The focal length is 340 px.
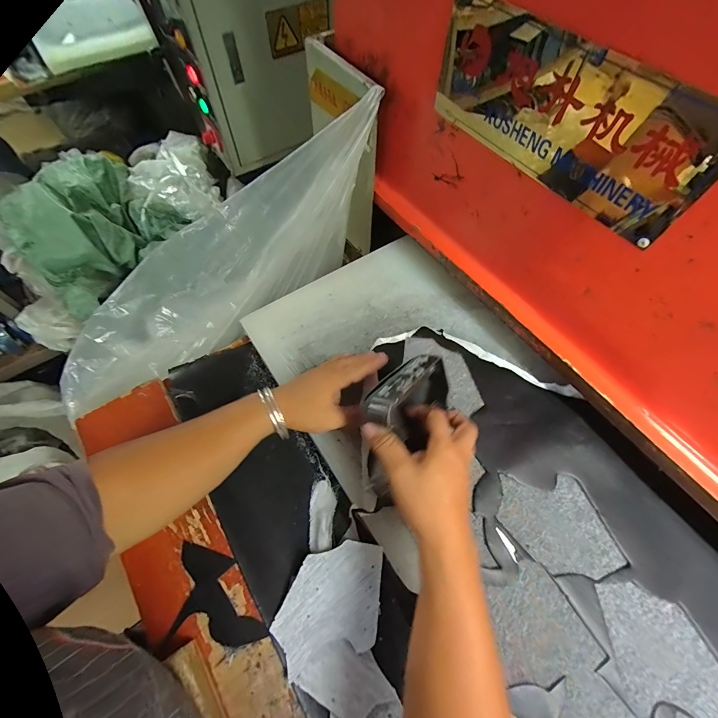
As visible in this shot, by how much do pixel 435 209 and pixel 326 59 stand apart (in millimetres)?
249

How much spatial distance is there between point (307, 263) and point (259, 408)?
0.271 m

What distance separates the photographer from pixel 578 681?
318mm

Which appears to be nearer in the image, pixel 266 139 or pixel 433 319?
pixel 433 319

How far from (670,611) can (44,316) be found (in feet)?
4.055

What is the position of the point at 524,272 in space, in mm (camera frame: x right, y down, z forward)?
(201, -106, 410)

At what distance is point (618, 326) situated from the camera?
13.64 inches

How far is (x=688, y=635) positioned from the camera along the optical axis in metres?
0.335

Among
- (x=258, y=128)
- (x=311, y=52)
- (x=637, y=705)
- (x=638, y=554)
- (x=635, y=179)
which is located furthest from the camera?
(x=258, y=128)

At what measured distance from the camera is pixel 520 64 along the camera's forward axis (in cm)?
30.2

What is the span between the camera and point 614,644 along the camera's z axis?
332 mm

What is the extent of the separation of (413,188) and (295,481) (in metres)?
0.443

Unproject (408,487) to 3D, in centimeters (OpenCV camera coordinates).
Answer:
(4.3, 11.2, 29.2)

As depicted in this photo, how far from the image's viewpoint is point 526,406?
17.26 inches

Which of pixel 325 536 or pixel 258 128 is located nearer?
pixel 325 536

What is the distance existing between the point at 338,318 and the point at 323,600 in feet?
1.140

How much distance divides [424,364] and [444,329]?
0.506ft

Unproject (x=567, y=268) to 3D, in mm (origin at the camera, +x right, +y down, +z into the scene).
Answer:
(226, -98, 364)

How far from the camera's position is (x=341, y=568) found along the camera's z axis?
364 mm

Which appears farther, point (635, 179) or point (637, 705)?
point (637, 705)

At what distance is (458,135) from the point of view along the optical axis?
39.0 cm

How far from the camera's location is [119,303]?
0.528 m

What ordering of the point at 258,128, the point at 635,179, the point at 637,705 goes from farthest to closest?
1. the point at 258,128
2. the point at 637,705
3. the point at 635,179
